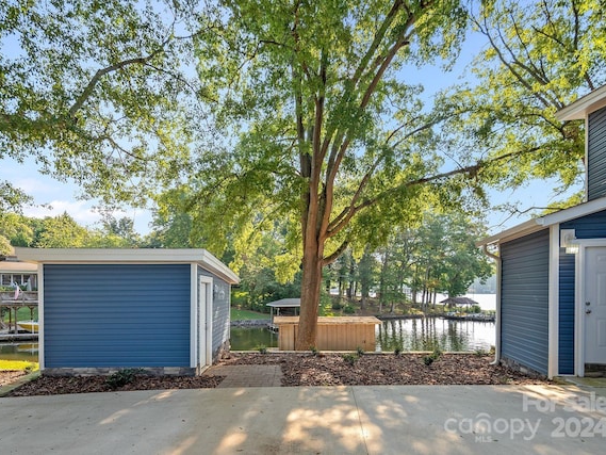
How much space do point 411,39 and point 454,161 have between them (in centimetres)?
303

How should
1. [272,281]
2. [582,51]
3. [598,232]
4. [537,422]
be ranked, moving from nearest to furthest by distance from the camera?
[537,422]
[598,232]
[582,51]
[272,281]

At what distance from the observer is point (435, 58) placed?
8.16m

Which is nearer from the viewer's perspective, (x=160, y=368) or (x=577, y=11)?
(x=160, y=368)

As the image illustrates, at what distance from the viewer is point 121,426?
335 centimetres

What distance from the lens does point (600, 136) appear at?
6.23 m

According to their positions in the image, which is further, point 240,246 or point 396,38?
point 240,246

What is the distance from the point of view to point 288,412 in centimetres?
367

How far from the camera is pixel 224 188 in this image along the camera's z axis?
8384 mm

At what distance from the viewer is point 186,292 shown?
208 inches

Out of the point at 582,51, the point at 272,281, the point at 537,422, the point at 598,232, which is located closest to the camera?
the point at 537,422

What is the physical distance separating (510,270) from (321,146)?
15.6 ft

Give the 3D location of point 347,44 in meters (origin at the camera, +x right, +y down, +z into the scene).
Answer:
(0.94, -3.88, 7.28)

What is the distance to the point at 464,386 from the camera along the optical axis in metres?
4.63

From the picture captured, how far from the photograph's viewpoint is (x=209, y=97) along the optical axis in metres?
7.85

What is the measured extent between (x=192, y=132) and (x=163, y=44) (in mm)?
1989

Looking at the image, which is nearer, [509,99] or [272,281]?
[509,99]

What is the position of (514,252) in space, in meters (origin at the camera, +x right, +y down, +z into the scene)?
(3.70, 0.43, 6.12)

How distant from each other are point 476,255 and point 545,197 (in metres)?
21.1

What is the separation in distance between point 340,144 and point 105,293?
5467 millimetres

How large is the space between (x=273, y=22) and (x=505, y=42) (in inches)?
293

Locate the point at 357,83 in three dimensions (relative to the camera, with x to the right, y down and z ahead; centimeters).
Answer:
(121, -324, 777)

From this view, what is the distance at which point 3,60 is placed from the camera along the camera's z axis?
5.45 metres
